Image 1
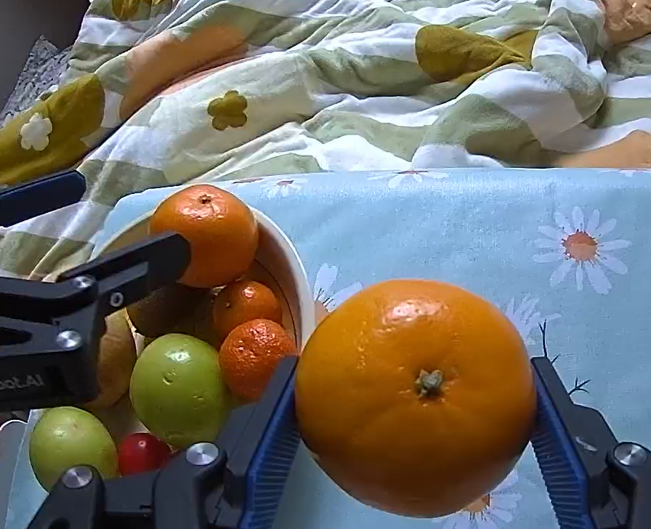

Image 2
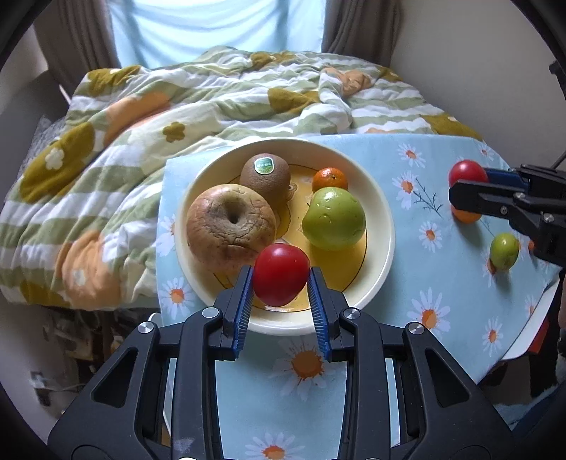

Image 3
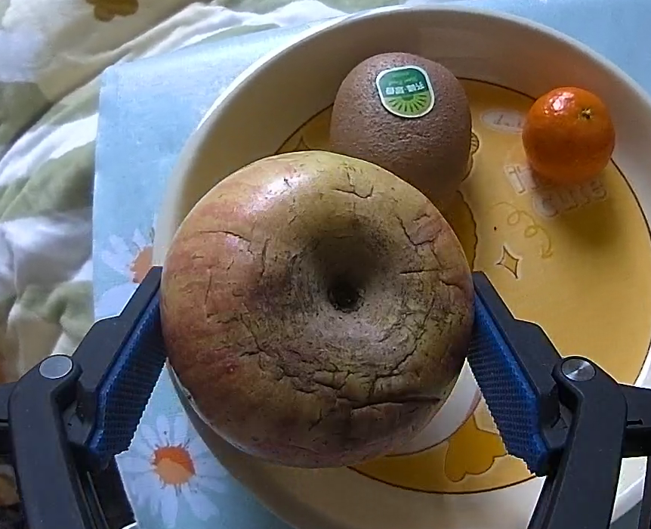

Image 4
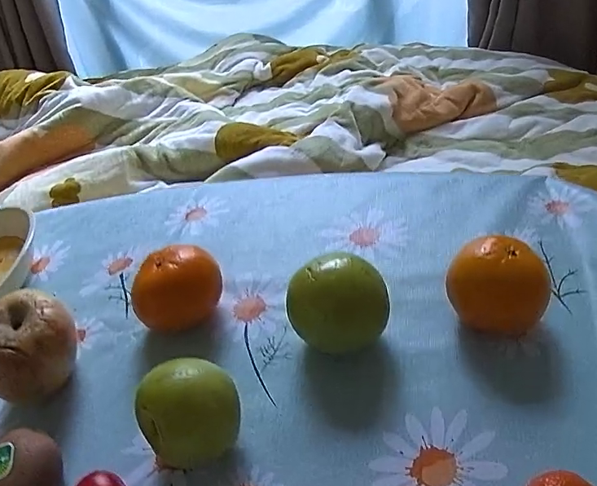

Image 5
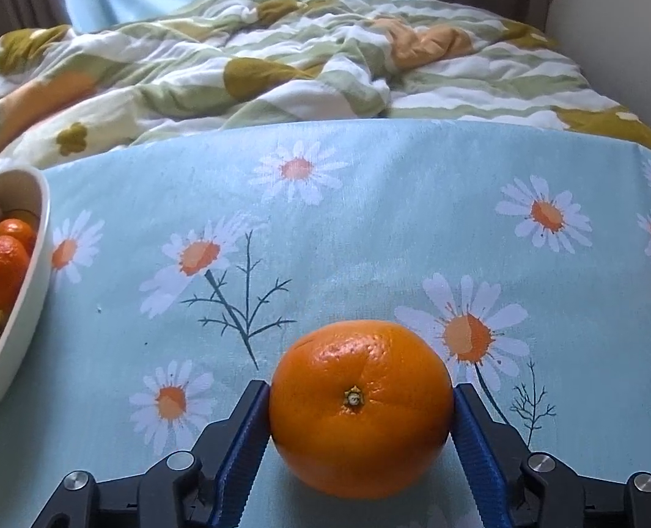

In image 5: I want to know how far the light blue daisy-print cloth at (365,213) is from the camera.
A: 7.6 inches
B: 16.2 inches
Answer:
A: 7.6 inches
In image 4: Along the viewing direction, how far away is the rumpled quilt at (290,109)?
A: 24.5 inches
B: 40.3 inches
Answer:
B: 40.3 inches
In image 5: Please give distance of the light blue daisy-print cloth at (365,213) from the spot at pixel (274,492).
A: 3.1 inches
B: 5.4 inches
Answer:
B: 5.4 inches
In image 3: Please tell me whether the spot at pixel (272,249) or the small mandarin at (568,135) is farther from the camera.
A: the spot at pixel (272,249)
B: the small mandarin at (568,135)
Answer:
B: the small mandarin at (568,135)
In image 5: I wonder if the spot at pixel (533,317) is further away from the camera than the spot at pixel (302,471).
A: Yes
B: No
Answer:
A: Yes
